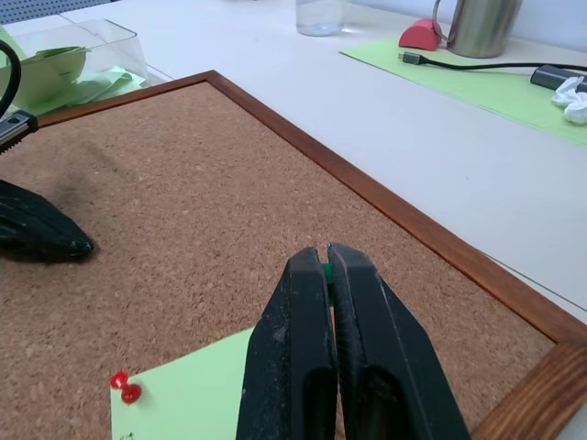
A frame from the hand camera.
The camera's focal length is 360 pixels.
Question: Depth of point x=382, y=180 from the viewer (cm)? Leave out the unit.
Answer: 25.2

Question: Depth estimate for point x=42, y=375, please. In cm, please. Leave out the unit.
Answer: 14.8

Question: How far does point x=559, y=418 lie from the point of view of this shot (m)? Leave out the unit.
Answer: 0.130

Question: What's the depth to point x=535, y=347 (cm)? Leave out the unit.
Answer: 15.1

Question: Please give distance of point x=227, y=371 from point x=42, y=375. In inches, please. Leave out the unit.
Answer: 3.1

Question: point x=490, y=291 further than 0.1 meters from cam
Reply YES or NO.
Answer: YES

